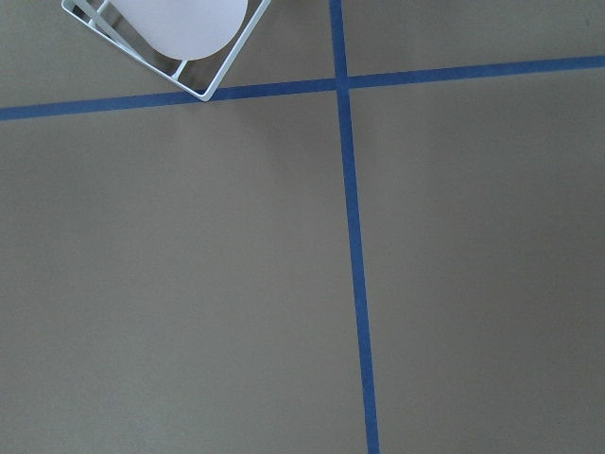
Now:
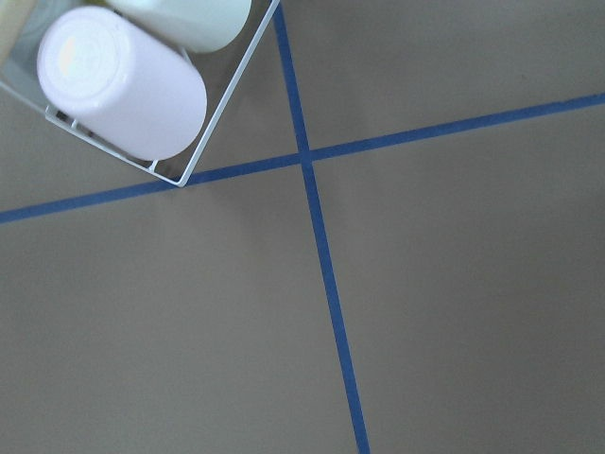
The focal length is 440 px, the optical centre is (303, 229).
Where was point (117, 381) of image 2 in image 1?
[121, 300]
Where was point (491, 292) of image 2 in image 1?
[519, 249]
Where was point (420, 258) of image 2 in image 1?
[450, 206]
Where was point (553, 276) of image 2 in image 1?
[585, 240]
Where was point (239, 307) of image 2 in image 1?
[255, 237]
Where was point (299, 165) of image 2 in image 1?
[334, 92]
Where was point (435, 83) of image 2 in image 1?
[492, 18]
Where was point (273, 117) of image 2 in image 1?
[312, 35]
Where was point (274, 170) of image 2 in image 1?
[307, 94]
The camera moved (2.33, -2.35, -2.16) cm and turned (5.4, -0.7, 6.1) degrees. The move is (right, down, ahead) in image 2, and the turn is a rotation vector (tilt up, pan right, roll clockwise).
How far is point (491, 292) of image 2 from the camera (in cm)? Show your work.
Match in image 1: (519, 249)
Lens distortion: small
With the camera's turn undone = (519, 249) rotated by (-5.4, 0.7, -6.1) degrees = (530, 267)
Parallax in x = 530 - 491 = 39 px
Pixels from centre = 530 - 303 = 227 px
Depth = (focal length · move right - pixels from centre · move ahead) / parallax = (440 · 2.33 - 227 · (-2.16)) / 39 = (1025.2 - (-490.32)) / 39 = 1515.52 / 39 = 38.9 cm
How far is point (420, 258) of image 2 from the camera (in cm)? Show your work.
Match in image 1: (450, 206)
Lens distortion: small
With the camera's turn undone = (450, 206) rotated by (-5.4, 0.7, -6.1) degrees = (455, 232)
Parallax in x = 455 - 420 = 35 px
Pixels from centre = 455 - 303 = 152 px
Depth = (focal length · move right - pixels from centre · move ahead) / parallax = (440 · 2.33 - 152 · (-2.16)) / 35 = (1025.2 - (-328.32)) / 35 = 1353.52 / 35 = 38.7 cm
